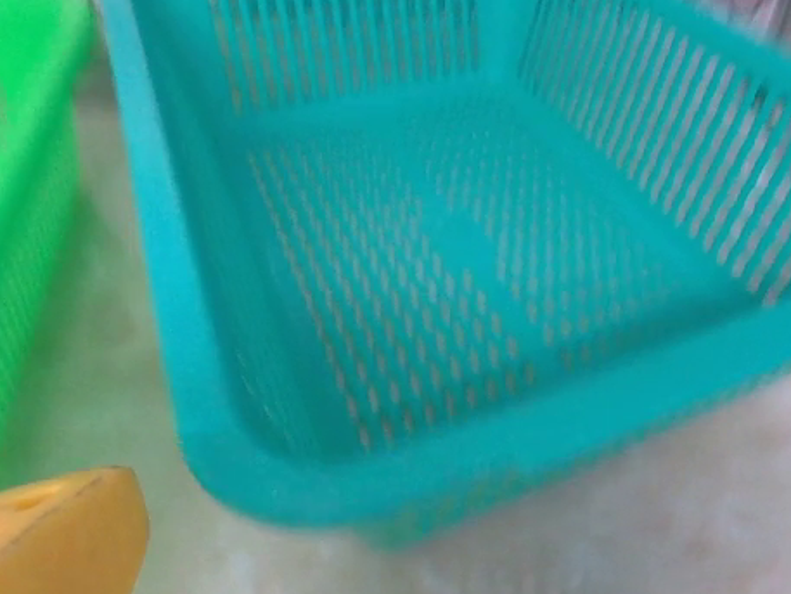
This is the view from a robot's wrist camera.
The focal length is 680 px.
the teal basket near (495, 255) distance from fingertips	24.4 cm
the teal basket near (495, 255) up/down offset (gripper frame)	7.9 cm down
